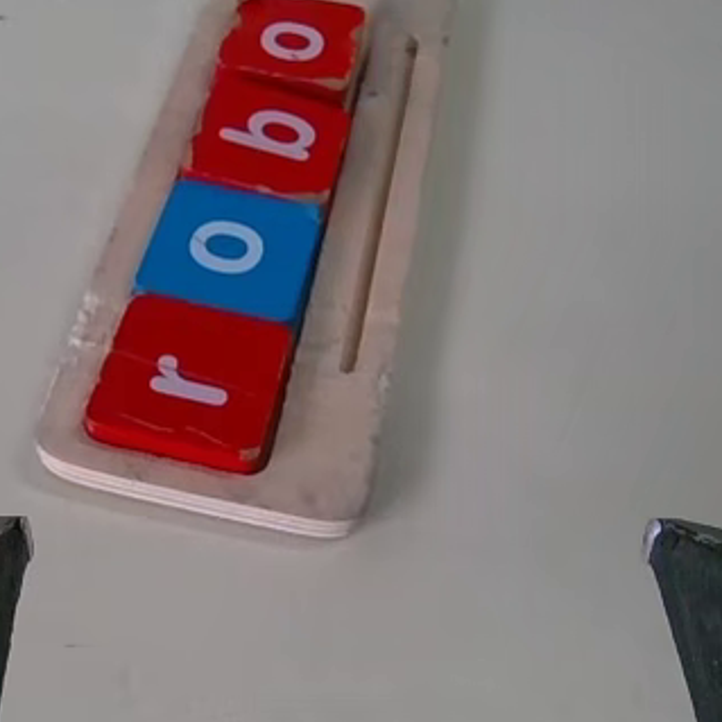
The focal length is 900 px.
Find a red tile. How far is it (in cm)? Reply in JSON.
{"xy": [268, 139], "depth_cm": 18.5}
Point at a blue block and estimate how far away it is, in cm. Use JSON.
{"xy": [234, 252], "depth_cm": 16.9}
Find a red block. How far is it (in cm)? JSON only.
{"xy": [297, 44], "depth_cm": 19.9}
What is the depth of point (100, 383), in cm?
15.2
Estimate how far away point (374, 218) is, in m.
0.180
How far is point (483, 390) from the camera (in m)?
0.169
